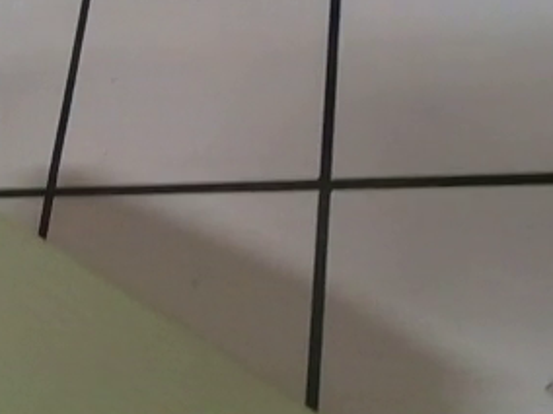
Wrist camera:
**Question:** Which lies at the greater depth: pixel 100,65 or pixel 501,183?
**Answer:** pixel 100,65

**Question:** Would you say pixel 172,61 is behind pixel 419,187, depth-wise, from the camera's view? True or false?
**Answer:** true

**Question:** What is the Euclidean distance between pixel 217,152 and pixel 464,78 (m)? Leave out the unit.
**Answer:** 0.081

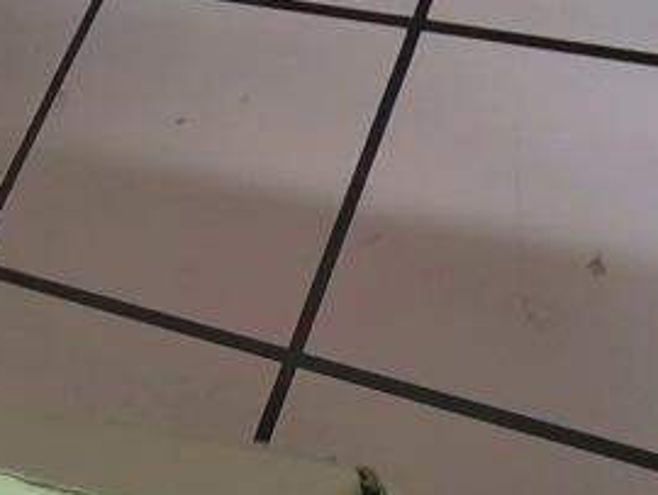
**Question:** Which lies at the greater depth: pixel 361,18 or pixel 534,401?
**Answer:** pixel 361,18

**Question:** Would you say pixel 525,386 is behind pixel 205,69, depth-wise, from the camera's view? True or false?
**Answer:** false

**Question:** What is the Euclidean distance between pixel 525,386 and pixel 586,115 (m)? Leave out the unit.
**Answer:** 0.072

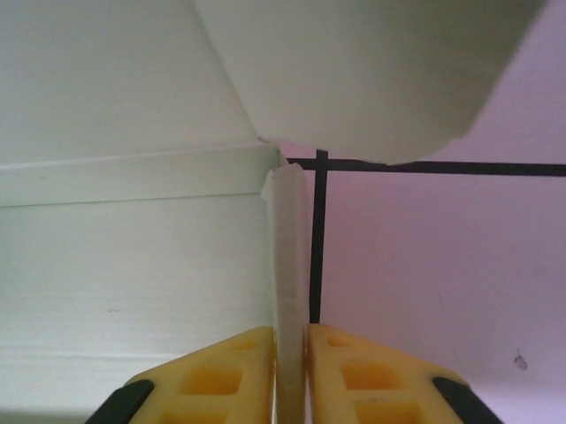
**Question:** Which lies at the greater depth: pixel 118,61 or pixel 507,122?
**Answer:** pixel 118,61

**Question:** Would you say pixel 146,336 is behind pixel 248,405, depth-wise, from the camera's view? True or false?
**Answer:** true

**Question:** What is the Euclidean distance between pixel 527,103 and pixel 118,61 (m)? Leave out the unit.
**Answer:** 0.146

